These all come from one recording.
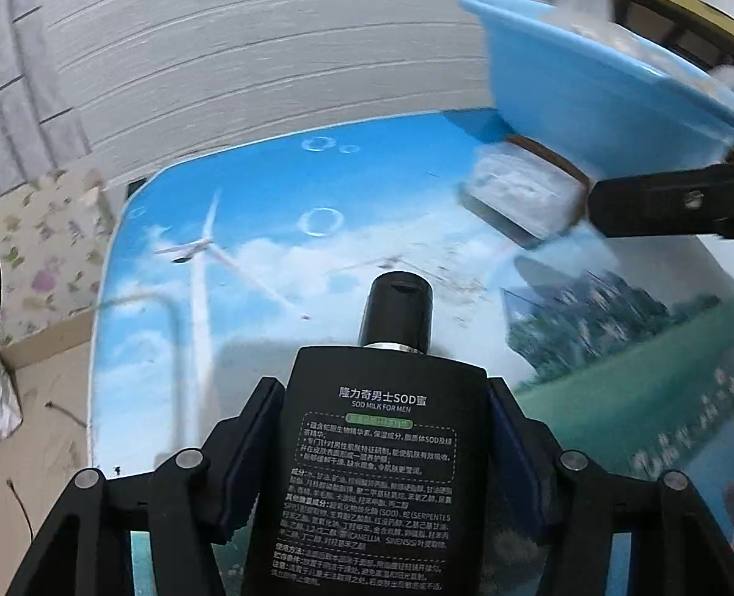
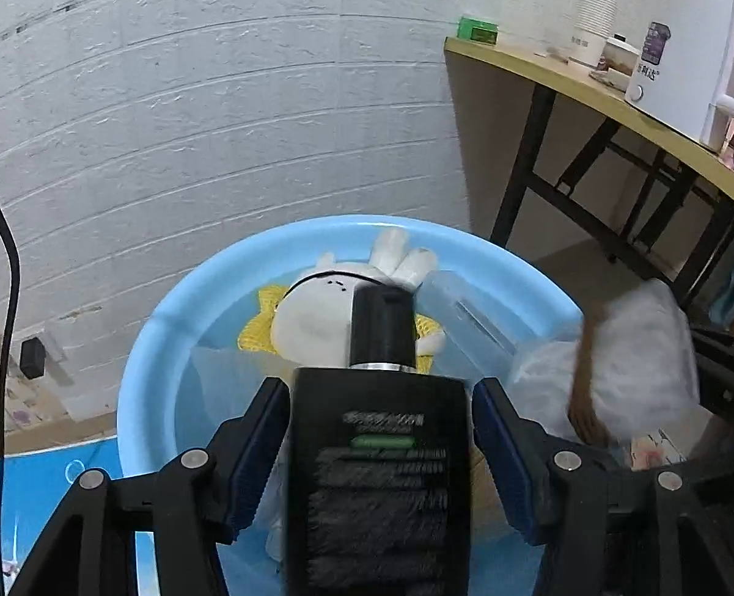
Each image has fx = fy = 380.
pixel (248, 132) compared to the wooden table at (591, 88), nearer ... the wooden table at (591, 88)
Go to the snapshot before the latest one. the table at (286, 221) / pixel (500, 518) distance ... 16.3 cm
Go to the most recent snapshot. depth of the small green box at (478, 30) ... 46.8 cm
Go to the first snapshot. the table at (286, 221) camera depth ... 18.6 cm
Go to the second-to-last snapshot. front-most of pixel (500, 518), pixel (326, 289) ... pixel (500, 518)
